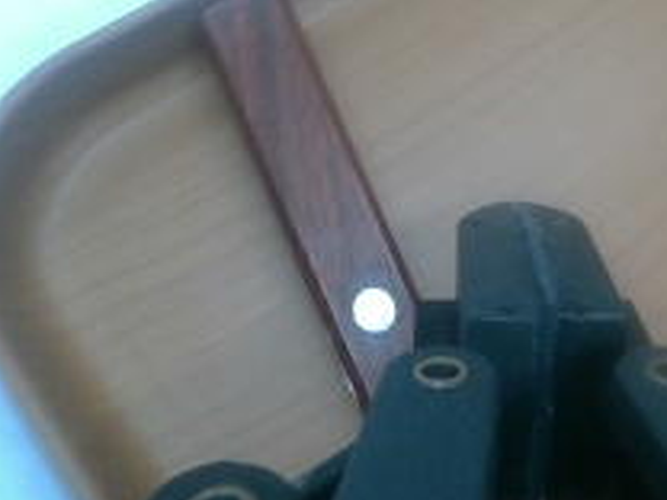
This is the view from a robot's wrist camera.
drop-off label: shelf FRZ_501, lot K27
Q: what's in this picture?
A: A dark gripper over a light wood-grain tray with a rounded corner, next to a reddish-brown wooden bar that has a bright round spot on it.
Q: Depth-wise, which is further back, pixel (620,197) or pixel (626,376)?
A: Pixel (620,197)
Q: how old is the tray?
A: Can't tell from the photo.
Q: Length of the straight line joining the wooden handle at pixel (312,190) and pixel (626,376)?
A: ~4.9cm
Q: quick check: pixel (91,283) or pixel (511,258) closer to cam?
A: Pixel (511,258)
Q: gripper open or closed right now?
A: It looks closed, with the fingertips meeting at a seam.
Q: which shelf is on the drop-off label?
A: FRZ_501
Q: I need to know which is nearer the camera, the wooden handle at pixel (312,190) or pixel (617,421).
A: Pixel (617,421)
